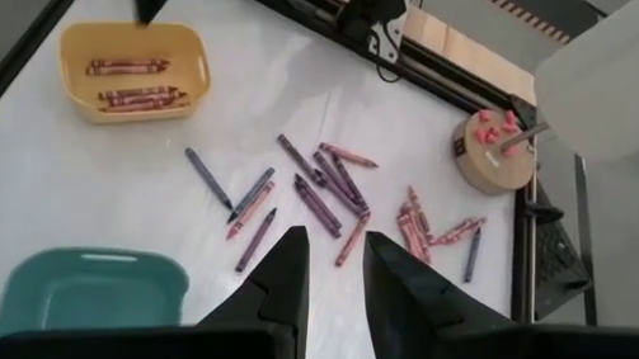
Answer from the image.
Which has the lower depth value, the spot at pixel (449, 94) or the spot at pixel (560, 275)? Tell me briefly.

The spot at pixel (449, 94), it seems.

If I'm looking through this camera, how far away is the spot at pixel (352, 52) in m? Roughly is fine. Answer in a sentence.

It's roughly 0.68 m from the lens.

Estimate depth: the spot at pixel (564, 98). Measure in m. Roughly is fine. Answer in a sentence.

I'd estimate 0.53 m.

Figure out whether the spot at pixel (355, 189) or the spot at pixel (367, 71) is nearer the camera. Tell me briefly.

Looks like the spot at pixel (355, 189).

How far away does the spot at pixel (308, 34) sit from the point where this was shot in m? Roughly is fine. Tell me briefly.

Approximately 0.65 m.

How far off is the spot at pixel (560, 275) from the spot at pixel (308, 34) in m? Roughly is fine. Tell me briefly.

Roughly 0.90 m in a straight line.

